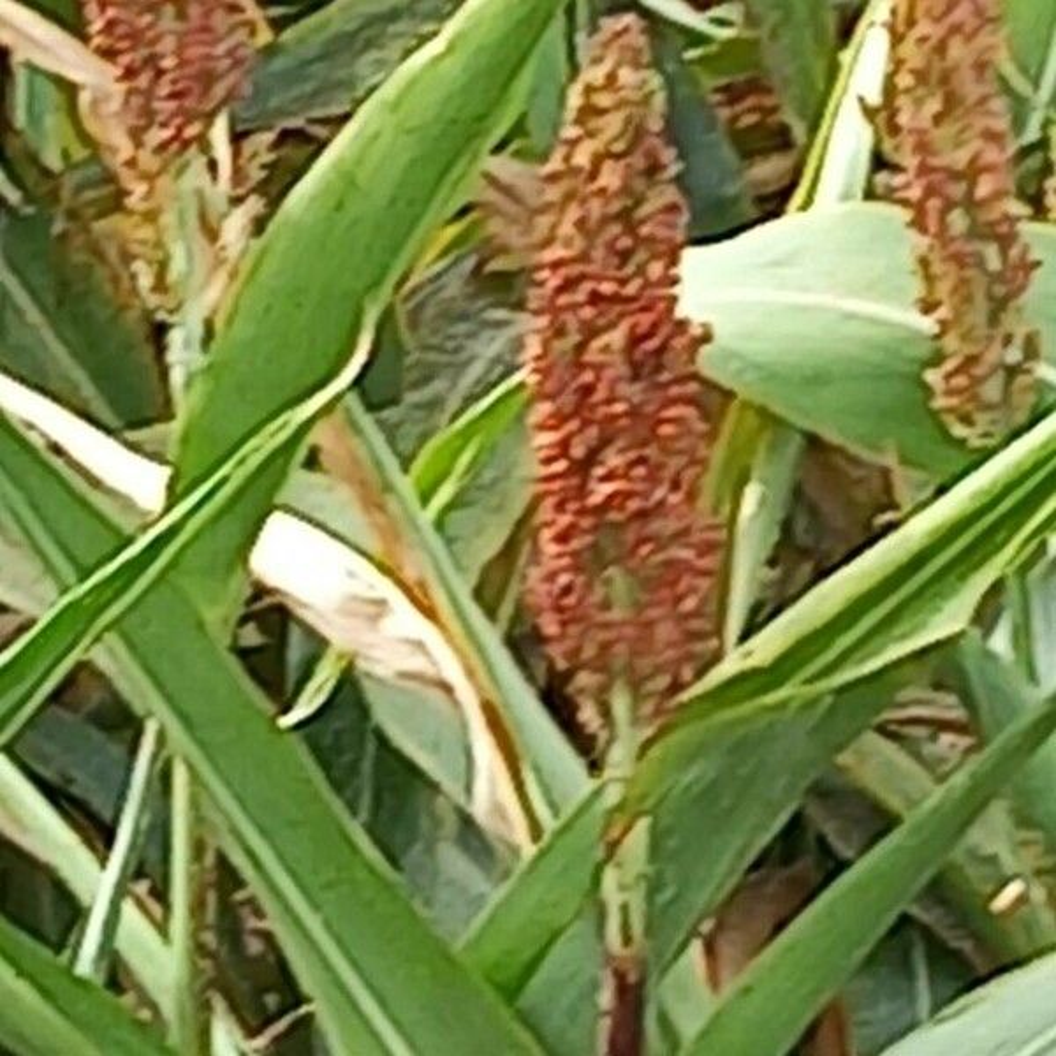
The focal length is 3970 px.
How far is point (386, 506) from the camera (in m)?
1.527
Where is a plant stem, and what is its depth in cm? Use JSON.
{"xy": [187, 914], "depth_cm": 153.0}
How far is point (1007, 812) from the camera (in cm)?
166.3
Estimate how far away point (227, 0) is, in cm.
139.4
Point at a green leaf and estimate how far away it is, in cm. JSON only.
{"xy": [470, 625], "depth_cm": 154.1}
